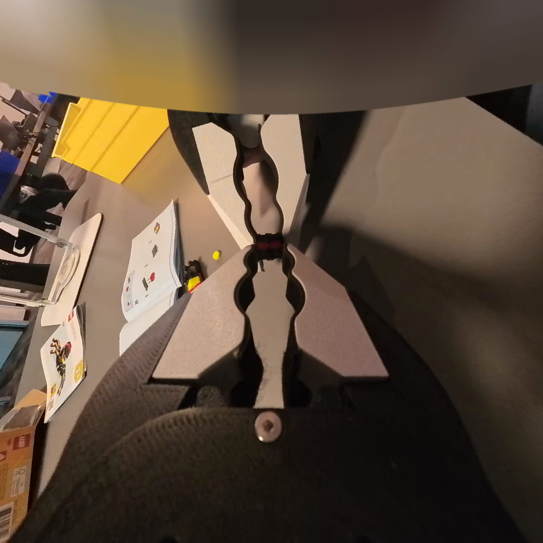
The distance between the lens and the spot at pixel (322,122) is 20.6 cm.
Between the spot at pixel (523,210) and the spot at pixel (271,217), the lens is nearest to the spot at pixel (523,210).
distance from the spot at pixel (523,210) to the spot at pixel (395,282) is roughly 6.7 cm
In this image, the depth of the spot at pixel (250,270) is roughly 11.7 cm.
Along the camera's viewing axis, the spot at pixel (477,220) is 12.2 cm out.
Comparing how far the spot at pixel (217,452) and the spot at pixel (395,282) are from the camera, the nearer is the spot at pixel (217,452).
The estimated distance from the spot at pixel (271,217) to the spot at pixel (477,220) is 14.0 cm.
